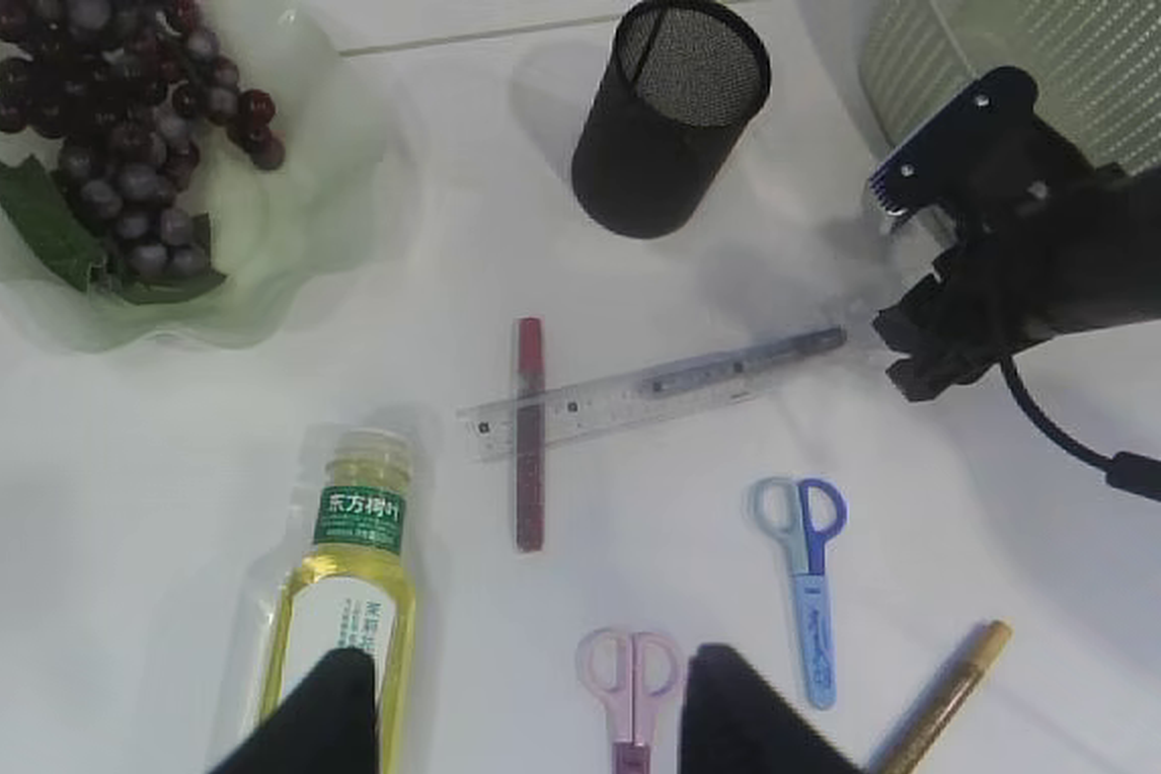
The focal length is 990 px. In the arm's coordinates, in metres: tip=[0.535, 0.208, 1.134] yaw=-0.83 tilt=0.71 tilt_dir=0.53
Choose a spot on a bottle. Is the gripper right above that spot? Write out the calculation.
Bottle: at (347, 596)
Where the gripper would land: (371, 770)
Offset right in the picture ~ -0.018 m
Offset up in the picture ~ 0.069 m
Picture right, in the arm's axes = (cos(yaw), sin(yaw)) = (cos(-0.83), sin(-0.83)) = (0.675, -0.738)
Picture up, in the arm's axes = (-sin(yaw), cos(yaw)) = (0.738, 0.675)
Move = offset right * picture right + offset up * picture up = -0.018 * (0.675, -0.738) + 0.069 * (0.738, 0.675) = (0.039, 0.060) m
Target = tip + move = (0.535, 0.208) + (0.039, 0.060) = (0.574, 0.268) m
Distance to move = sqrt(0.039**2 + 0.060**2) = 0.072 m
Lined up (within 0.02 m)? 0.072 >= 0.02, so no
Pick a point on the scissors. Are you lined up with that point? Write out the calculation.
Scissors: at (631, 704)
Where the gripper would land: (371, 770)
Offset right in the picture ~ 0.125 m
Offset up in the picture ~ 0.033 m
Picture right, in the arm's axes = (cos(yaw), sin(yaw)) = (cos(-0.83), sin(-0.83)) = (0.675, -0.738)
Picture up, in the arm's axes = (-sin(yaw), cos(yaw)) = (0.738, 0.675)
Move = offset right * picture right + offset up * picture up = 0.125 * (0.675, -0.738) + 0.033 * (0.738, 0.675) = (0.109, -0.070) m
Target = tip + move = (0.535, 0.208) + (0.109, -0.070) = (0.644, 0.138) m
Distance to move = sqrt(0.109**2 + (-0.070)**2) = 0.130 m
Lined up (within 0.02 m)? 0.130 >= 0.02, so no
